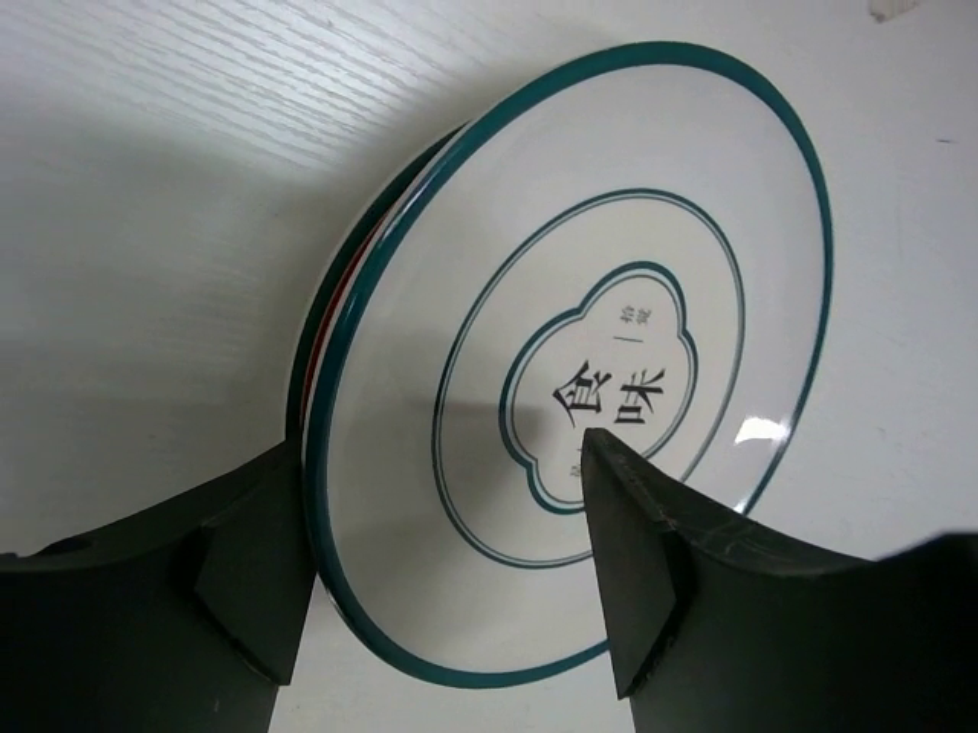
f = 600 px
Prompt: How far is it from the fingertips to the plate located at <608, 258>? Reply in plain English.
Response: That's about 6.1 centimetres.

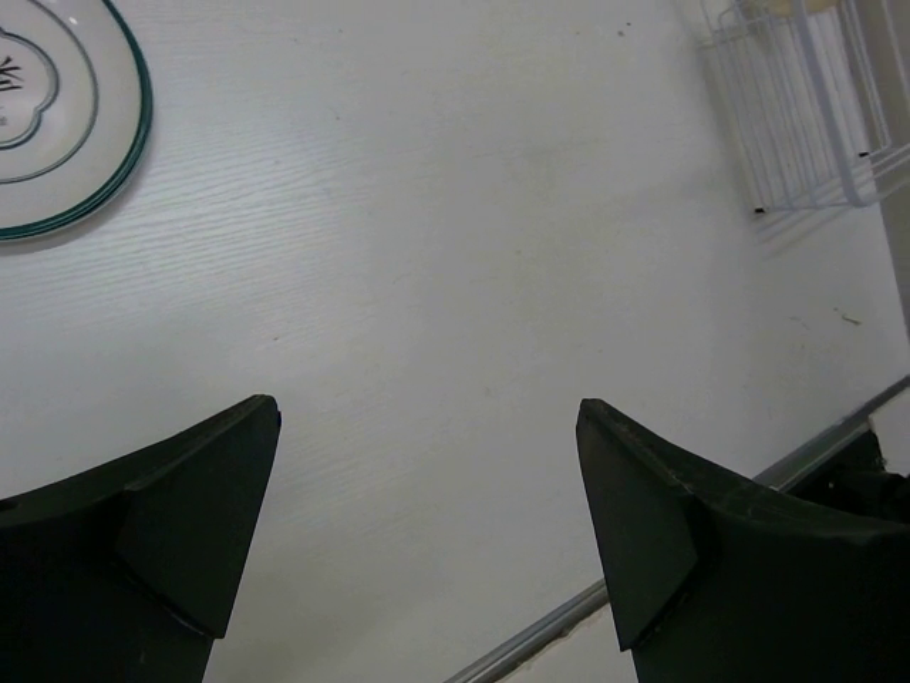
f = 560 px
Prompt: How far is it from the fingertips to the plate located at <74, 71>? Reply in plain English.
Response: That's about 33.7 centimetres.

